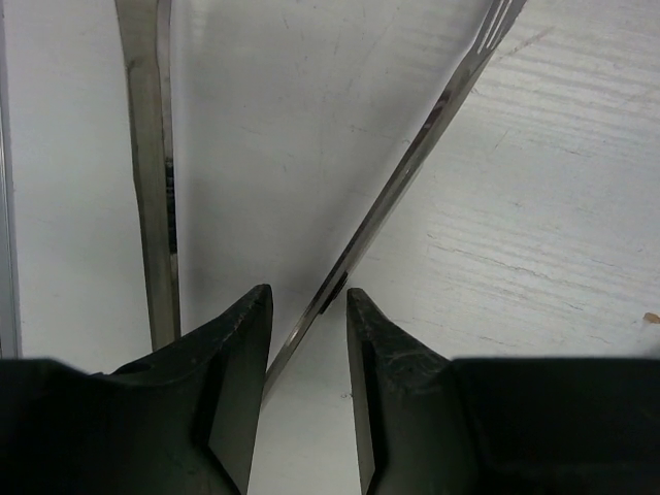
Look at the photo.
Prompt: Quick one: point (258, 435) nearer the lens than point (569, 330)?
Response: no

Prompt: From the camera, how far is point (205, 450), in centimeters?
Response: 7.5 centimeters

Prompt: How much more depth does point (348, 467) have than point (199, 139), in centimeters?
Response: 5.0 centimeters

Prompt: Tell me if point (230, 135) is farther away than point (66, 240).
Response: no

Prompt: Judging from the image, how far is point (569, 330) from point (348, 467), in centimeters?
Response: 11.9 centimeters

